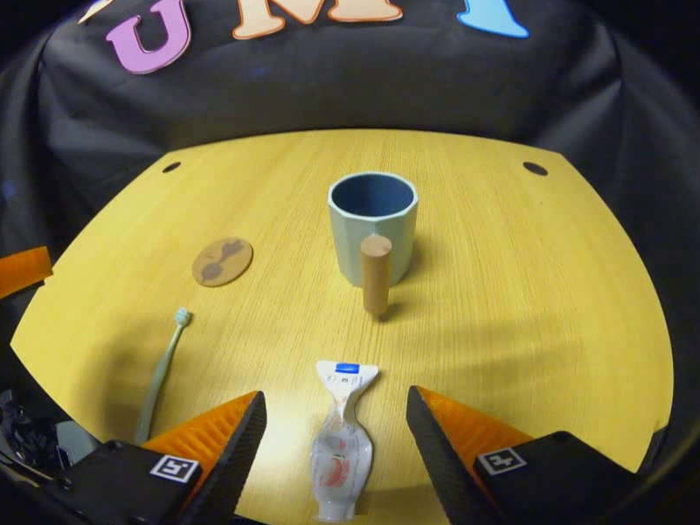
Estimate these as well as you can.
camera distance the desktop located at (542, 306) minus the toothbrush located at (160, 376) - 3.2 cm.
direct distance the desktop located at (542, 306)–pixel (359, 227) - 19.3 cm.
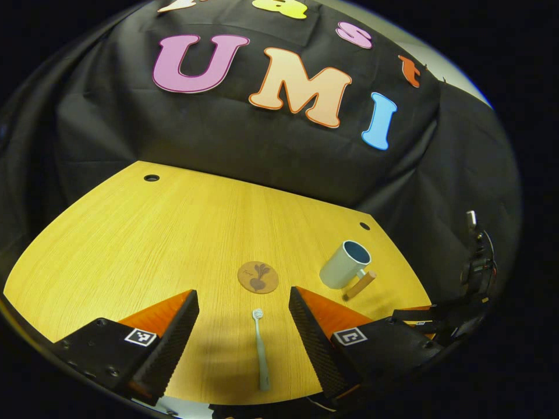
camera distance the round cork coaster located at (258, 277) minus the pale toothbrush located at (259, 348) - 13.0 cm.
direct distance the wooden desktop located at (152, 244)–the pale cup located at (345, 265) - 36.9 cm.
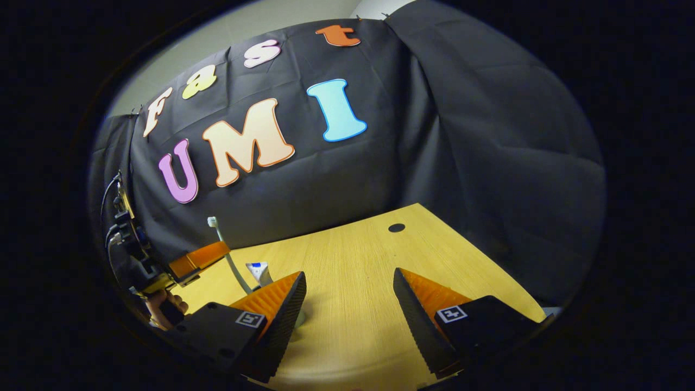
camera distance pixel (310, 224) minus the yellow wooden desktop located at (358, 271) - 28.3 cm.
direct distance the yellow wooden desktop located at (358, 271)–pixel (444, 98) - 81.6 cm.
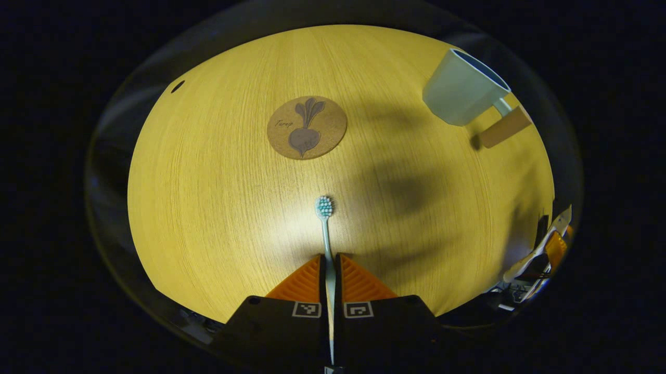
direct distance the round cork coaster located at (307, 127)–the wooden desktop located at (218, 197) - 13.1 cm.
